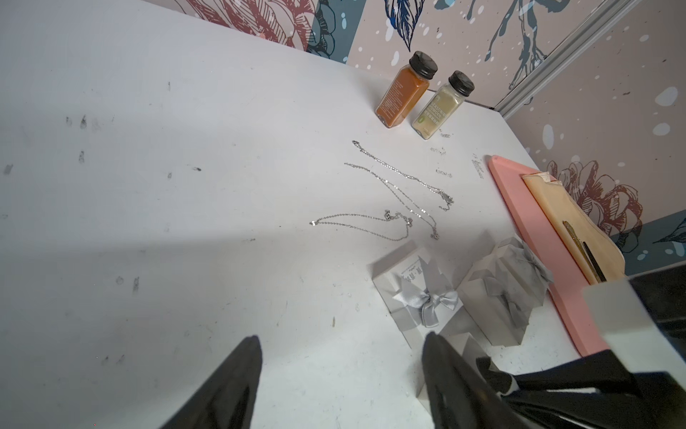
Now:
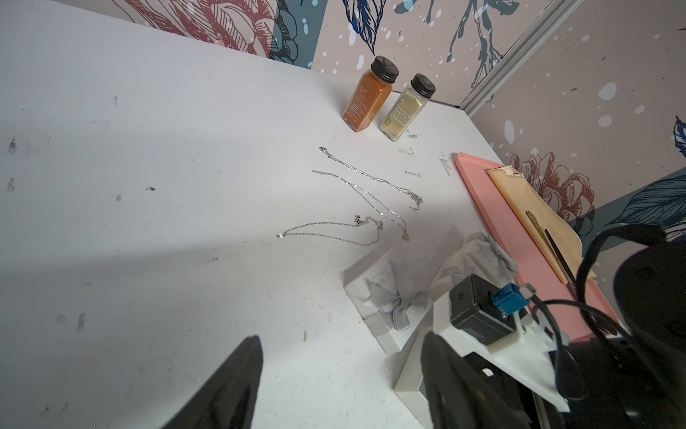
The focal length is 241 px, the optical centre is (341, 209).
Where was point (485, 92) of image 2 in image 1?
[524, 94]
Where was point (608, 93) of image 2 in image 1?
[667, 99]
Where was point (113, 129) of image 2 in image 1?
[166, 112]
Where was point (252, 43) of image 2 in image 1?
[292, 36]
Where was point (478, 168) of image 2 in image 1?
[512, 173]
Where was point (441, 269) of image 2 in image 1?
[471, 271]
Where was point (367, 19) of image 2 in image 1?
[405, 14]
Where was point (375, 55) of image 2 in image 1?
[413, 50]
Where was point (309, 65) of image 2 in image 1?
[344, 60]
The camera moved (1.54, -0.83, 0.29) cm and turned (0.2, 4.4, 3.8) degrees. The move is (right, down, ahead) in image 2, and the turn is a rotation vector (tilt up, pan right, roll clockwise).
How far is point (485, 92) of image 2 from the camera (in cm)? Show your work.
Match in image 1: (524, 94)
Lens distortion: small, but non-square pixels can throw off triangulation
Estimated depth ~ 75.5 cm
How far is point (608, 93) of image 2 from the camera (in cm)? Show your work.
Match in image 1: (667, 99)
Lens distortion: small, but non-square pixels can throw off triangulation
Estimated depth ~ 54.6 cm
